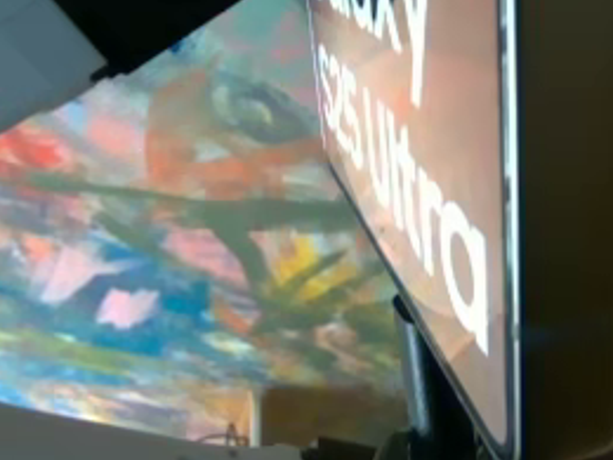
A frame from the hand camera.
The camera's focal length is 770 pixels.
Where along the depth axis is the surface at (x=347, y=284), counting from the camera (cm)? approx. 130.4 cm
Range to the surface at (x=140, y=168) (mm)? approx. 1029 mm
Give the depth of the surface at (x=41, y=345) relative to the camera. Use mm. approx. 1442 mm
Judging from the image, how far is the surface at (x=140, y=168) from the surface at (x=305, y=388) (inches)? approx. 31.0 in
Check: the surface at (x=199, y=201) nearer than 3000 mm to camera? yes
